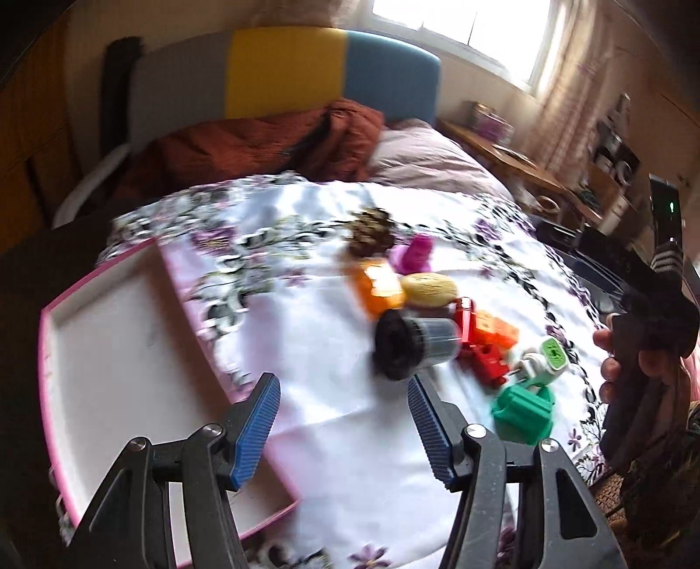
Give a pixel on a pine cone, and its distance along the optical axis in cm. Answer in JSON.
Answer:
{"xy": [371, 231], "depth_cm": 28.8}

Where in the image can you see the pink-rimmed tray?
[110, 350]

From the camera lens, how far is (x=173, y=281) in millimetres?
219

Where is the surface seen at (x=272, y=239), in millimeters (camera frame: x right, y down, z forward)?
(-86, -80, 310)

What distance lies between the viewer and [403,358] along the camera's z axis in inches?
8.03

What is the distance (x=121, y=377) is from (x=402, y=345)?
25.1 centimetres

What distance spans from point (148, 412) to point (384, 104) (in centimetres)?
102.5

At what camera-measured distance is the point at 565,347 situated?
0.930 ft

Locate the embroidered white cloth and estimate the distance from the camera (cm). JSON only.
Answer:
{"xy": [333, 394], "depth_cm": 20.7}

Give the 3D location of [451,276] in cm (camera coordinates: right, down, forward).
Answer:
(13.9, -3.7, 32.6)

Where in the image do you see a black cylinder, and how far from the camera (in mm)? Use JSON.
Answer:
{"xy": [414, 344], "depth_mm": 195}

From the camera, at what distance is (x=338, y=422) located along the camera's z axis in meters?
0.193

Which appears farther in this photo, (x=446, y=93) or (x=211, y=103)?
(x=446, y=93)

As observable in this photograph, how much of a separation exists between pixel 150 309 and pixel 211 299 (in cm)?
6.9

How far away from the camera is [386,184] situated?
57.2 centimetres

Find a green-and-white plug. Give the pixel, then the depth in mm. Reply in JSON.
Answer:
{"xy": [543, 359], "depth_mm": 219}

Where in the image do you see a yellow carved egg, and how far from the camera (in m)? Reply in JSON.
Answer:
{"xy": [429, 288], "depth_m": 0.270}

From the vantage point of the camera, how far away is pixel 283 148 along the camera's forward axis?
0.544m

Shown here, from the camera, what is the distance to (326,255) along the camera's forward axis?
0.304 m

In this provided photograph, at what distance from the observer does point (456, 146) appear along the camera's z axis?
634 millimetres

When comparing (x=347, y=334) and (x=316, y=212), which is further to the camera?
(x=316, y=212)

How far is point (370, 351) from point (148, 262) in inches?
10.43

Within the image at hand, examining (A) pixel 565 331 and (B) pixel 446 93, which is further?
(B) pixel 446 93
